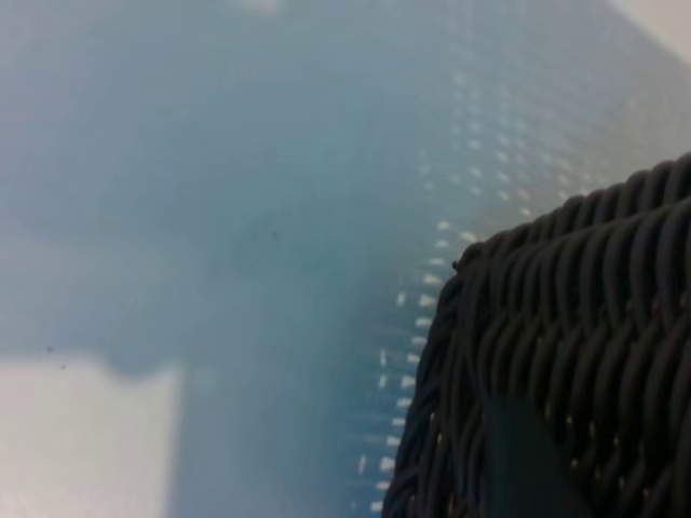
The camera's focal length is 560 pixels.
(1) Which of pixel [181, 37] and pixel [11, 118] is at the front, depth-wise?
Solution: pixel [11, 118]
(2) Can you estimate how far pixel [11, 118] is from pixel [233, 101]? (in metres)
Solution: 0.064 m
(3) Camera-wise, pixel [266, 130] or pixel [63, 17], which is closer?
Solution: pixel [63, 17]
